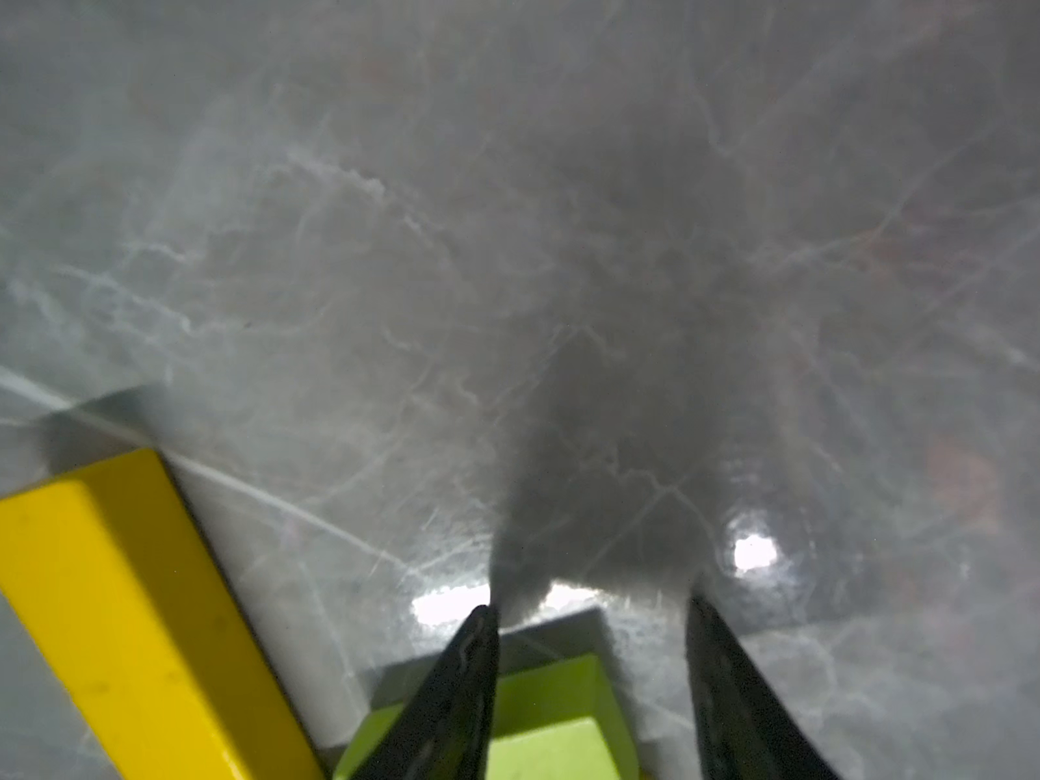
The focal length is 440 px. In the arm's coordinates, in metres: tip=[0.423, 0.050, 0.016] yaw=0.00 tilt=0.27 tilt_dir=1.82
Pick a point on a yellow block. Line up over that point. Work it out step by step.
Yellow block: pixel (93, 554)
Going straight down, the gripper lands at: (577, 622)
Gap right in the picture ≈ -0.091 m
Gap up in the picture ≈ 0.022 m
Picture right, in the arm's axes = (cos(yaw), sin(yaw)) = (cos(0.00), sin(0.00)) = (1.000, 0.000)
Picture up, in the arm's axes = (-sin(yaw), cos(yaw)) = (0.000, 1.000)
Move = gap right · picture right + gap up · picture up = -0.091 · (1.000, 0.000) + 0.022 · (0.000, 1.000) = (-0.091, 0.022) m
Target = tip + move = (0.423, 0.050) + (-0.091, 0.022) = (0.332, 0.072) m
Length of the move = √((-0.091)² + 0.022²) = 0.094 m
Lined up before the move (within 0.02 m)? 0.094 ≥ 0.02, so no
